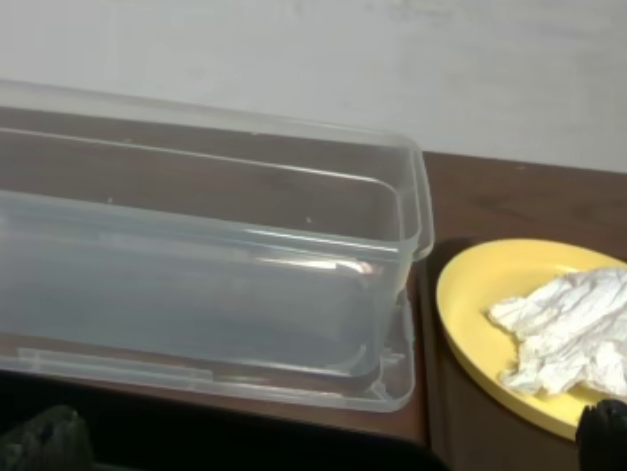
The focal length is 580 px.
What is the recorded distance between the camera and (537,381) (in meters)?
0.309

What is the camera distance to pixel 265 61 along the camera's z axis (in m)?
0.563

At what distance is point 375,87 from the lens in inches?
22.58

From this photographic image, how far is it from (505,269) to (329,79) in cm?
26.8

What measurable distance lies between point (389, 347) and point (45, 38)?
1.484 ft

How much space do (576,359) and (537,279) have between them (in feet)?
0.369

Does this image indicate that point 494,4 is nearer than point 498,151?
Yes

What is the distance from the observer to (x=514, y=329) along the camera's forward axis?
358mm

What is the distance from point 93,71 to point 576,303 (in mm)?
487

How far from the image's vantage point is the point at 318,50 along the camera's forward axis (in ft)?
1.824

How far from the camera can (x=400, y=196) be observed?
0.337 m

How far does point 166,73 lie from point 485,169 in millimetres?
336

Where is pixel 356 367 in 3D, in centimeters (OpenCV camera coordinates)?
(2.4, 7.4, 32.7)

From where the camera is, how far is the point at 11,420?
0.858ft

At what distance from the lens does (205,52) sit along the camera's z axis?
1.840 ft

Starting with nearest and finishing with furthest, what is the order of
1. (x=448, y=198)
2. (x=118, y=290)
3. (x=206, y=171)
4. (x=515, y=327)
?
(x=118, y=290)
(x=515, y=327)
(x=206, y=171)
(x=448, y=198)

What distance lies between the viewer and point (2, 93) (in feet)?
1.238

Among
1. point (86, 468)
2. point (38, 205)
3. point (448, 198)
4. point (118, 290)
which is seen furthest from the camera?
point (448, 198)

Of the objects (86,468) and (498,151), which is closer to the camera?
(86,468)

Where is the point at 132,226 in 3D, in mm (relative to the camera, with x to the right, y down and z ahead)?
(-84, -4, 270)

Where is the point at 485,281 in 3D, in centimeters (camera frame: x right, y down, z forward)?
(12.0, 3.2, 39.9)

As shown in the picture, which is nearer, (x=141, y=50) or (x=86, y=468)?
(x=86, y=468)

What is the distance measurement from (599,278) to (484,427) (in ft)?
0.382
